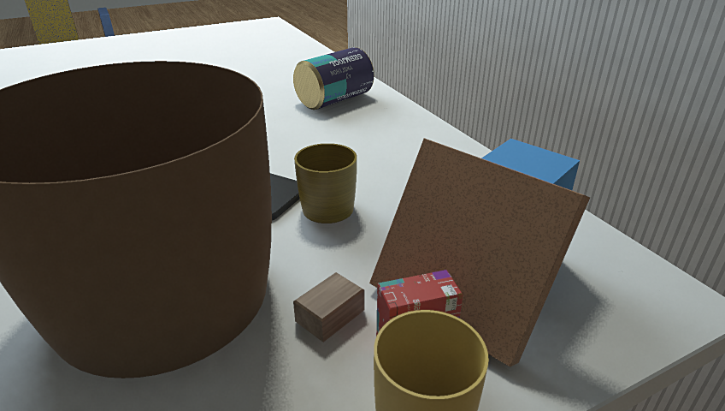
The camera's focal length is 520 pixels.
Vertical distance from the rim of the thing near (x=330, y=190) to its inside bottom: 6.0 centimetres
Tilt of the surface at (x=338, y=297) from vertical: 90 degrees
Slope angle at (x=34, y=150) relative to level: 88 degrees
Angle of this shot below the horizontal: 33 degrees
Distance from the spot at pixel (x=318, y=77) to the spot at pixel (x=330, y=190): 29.2 centimetres
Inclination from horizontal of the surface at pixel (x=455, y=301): 90 degrees
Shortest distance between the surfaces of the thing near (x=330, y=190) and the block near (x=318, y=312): 10.3 centimetres
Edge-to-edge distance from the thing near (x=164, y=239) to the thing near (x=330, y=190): 5.9 centimetres
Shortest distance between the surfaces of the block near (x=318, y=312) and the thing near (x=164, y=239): 2.9 centimetres
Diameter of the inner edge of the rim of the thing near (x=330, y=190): 5.9 centimetres
